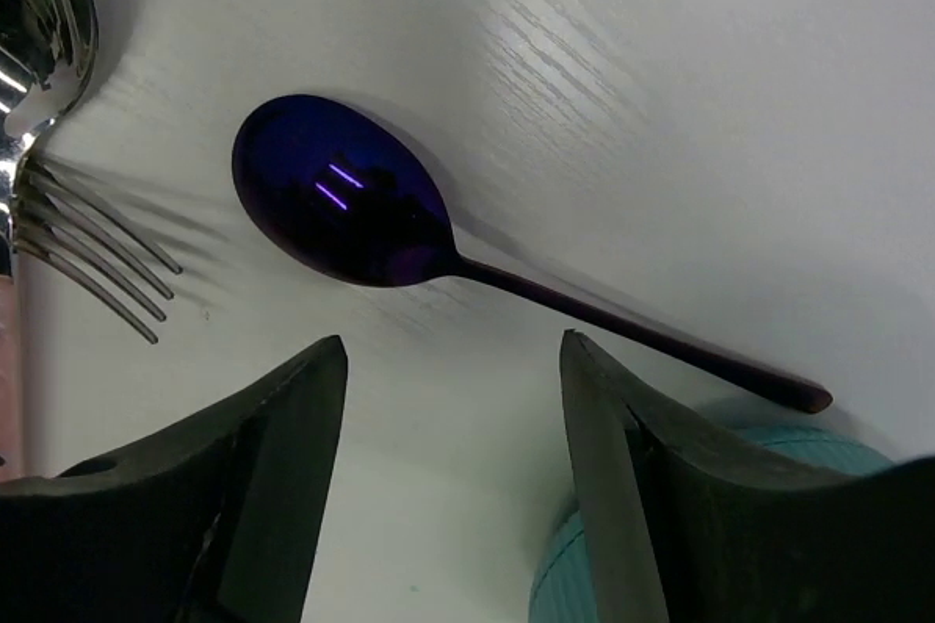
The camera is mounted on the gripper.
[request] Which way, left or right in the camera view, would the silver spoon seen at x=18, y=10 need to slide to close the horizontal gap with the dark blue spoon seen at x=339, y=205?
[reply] right
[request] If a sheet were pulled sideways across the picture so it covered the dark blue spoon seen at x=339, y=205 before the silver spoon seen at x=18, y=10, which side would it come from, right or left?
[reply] right
